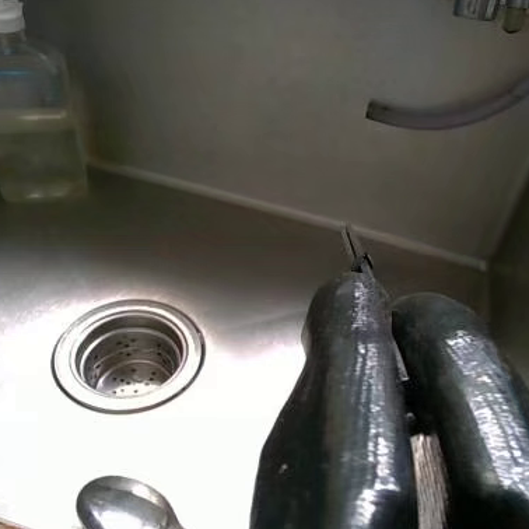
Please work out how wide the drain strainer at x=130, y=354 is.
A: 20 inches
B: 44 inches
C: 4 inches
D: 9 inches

C

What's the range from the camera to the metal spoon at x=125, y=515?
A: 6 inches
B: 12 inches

B

